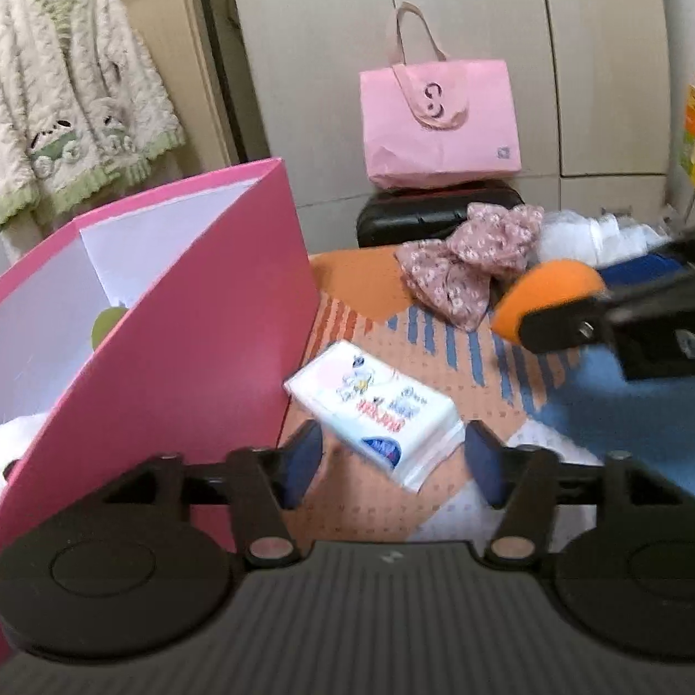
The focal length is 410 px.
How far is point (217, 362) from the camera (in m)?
0.148
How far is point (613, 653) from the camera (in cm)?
3.5
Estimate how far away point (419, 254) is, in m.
0.255
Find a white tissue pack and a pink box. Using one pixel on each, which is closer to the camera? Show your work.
White tissue pack: pixel (383, 414), depth ~ 17.9 cm
Pink box: pixel (205, 259), depth ~ 14.3 cm
Depths: 14.3 < 17.9
Closer: pink box
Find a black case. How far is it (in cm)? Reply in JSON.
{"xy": [395, 217], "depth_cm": 79.4}
